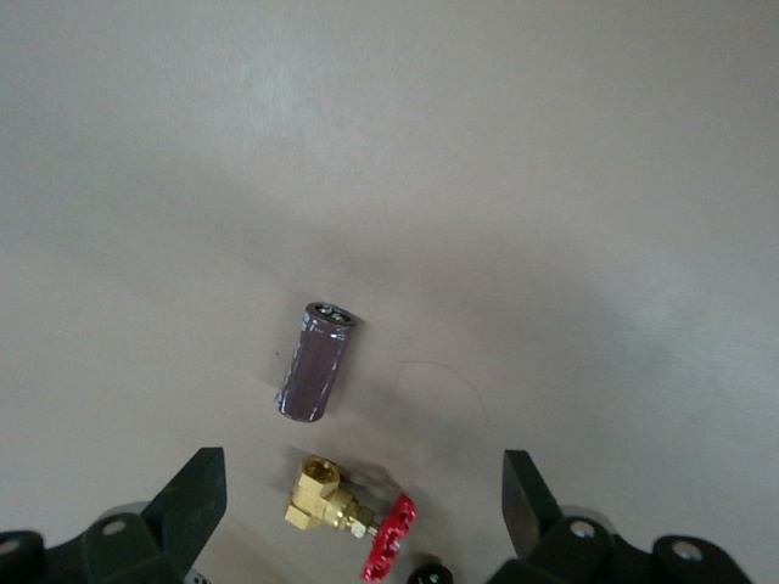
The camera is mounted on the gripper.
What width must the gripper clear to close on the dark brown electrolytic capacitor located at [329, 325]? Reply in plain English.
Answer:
A gripper closing on the dark brown electrolytic capacitor located at [329, 325] needs an opening of about 2.4 centimetres.
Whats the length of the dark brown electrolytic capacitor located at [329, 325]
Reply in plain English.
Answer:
The longest measurement of the dark brown electrolytic capacitor located at [329, 325] is around 6.6 centimetres.
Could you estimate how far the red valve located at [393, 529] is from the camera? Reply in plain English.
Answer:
The red valve located at [393, 529] lies at roughly 25.5 centimetres from the camera.
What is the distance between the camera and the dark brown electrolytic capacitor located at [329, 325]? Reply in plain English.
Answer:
The depth at the dark brown electrolytic capacitor located at [329, 325] is 24.9 centimetres.
